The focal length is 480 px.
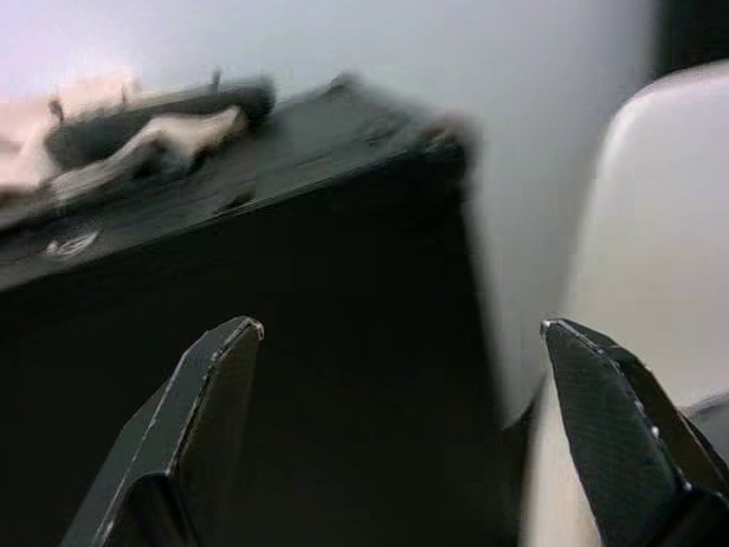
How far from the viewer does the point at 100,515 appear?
61mm

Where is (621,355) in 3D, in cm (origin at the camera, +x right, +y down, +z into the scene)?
(4.6, 1.5, 8.5)

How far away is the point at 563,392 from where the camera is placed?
0.101 metres

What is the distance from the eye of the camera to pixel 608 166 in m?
0.431

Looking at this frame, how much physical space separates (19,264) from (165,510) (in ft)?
0.733

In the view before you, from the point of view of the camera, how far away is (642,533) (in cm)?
7.1

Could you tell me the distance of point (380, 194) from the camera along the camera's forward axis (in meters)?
0.260

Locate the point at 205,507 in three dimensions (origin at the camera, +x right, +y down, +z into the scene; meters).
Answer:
(-0.025, 0.036, 0.075)

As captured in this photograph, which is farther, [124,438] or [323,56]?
[323,56]

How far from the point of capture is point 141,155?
31.9 cm

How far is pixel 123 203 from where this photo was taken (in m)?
0.289

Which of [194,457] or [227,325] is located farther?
[227,325]

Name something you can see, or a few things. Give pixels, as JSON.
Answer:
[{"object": "black case", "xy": [334, 274]}]

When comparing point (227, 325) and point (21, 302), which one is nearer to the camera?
point (227, 325)

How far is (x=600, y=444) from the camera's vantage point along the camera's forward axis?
0.271 ft

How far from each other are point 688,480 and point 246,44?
0.568 metres

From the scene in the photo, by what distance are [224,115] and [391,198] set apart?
0.201 m

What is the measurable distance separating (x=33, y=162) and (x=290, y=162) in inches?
7.88
